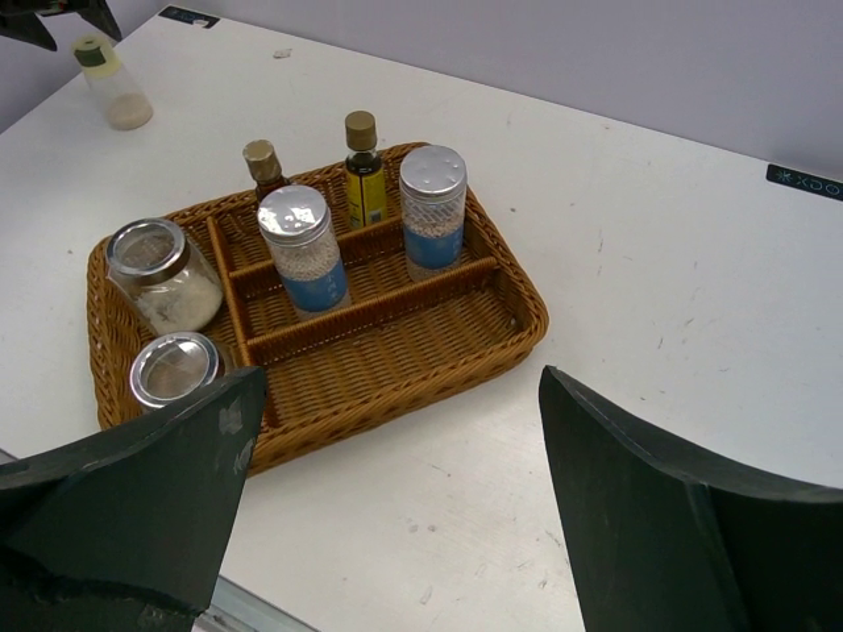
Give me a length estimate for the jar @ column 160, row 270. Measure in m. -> Around 0.115 m long.
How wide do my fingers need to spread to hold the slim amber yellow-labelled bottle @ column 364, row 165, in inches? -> 1.4 in
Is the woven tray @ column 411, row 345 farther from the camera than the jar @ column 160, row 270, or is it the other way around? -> The woven tray is the farther one.
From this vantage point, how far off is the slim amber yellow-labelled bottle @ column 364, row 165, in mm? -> It's roughly 497 mm from the lens.
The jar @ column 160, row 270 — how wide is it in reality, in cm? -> That'd be about 7.6 cm.
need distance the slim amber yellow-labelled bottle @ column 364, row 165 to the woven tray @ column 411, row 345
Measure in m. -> About 0.182 m.
